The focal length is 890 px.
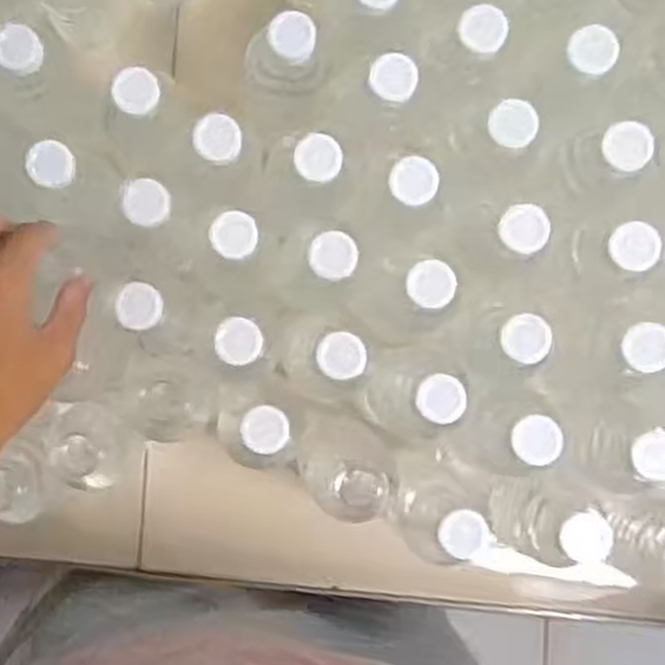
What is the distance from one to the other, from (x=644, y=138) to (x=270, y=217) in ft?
0.749

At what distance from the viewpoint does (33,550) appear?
0.625 m

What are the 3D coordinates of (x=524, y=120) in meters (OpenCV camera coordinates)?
(0.100, -0.116, 0.522)

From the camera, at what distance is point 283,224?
62.1cm

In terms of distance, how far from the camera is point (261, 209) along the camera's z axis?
2.035 feet

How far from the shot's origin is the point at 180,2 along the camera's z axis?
0.677 metres

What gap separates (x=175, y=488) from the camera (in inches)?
26.83

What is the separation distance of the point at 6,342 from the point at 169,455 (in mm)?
264

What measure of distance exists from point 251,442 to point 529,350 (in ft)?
0.521

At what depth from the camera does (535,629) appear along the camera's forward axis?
5.062 feet

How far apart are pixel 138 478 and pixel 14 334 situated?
260 mm

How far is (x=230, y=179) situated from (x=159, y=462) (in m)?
0.222

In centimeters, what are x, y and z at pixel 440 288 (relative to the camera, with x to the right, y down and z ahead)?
(5.5, -2.5, 51.6)

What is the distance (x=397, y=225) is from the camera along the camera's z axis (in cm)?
61.8

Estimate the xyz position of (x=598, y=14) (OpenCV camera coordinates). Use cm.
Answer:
(15.4, -19.2, 58.3)

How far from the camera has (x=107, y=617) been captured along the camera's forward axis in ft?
1.941

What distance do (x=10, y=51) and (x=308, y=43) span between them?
17.2 cm

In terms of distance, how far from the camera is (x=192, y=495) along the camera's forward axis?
0.687m

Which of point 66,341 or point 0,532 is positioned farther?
point 0,532
